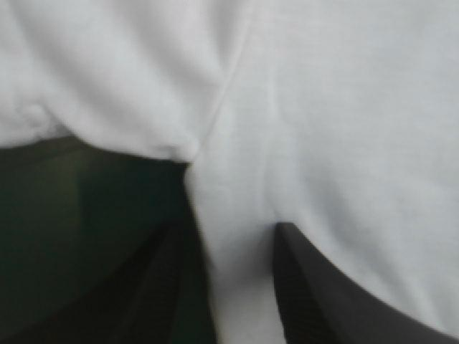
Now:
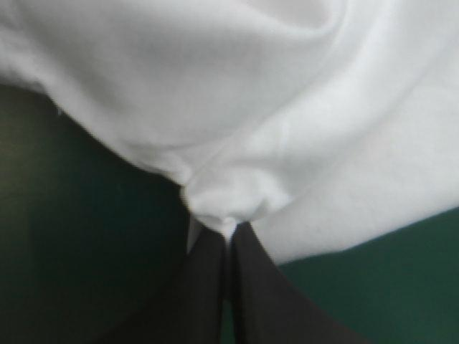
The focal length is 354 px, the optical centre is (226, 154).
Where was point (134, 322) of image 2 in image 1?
on the gripper
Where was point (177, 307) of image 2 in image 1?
on the gripper
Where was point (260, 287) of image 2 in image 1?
on the gripper
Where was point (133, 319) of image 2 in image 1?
on the gripper
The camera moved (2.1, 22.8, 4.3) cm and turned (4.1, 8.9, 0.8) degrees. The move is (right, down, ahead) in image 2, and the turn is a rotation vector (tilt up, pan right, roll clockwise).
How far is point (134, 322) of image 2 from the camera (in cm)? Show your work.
In image 1: it moves with the camera, so can't triangulate
Depth by eye ≈ 6.4 cm
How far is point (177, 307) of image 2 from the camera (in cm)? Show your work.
In image 1: it moves with the camera, so can't triangulate
Depth by eye ≈ 7.0 cm
